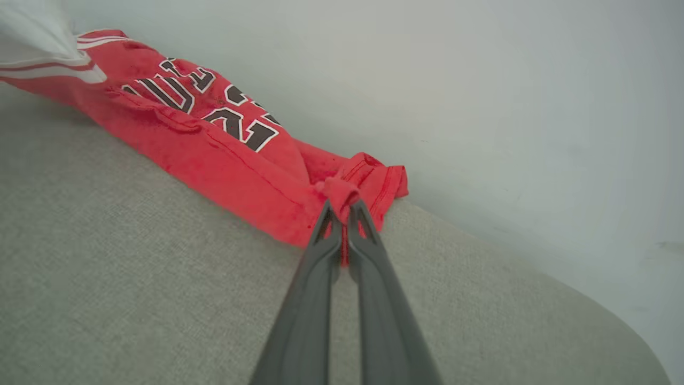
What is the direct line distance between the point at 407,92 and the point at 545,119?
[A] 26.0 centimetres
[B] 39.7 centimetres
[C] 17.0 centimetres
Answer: C
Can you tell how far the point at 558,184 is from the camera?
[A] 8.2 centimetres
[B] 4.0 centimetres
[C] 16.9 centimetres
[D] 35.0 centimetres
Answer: D
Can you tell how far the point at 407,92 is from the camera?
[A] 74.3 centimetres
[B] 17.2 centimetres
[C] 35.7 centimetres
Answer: C
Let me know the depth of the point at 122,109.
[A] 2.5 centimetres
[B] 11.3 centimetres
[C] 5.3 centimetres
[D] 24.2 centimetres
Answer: D
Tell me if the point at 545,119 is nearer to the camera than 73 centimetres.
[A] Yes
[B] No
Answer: A
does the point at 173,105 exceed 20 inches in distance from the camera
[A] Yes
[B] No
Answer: B
